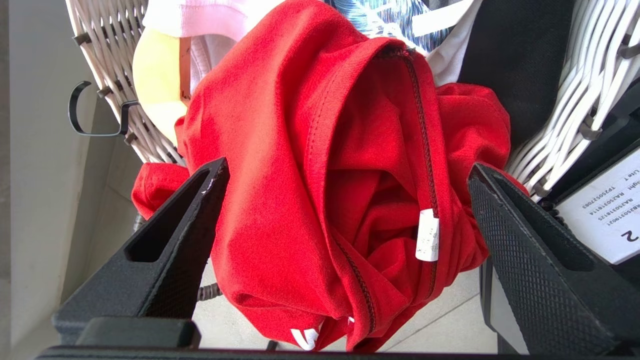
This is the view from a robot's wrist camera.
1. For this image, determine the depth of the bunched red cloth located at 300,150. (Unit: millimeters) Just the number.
152
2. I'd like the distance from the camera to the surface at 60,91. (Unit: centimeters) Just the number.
49.8
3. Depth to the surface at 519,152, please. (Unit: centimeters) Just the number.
22.7
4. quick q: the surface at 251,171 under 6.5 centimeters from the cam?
no
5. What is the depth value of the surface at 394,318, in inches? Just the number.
7.8
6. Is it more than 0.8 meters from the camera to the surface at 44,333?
yes
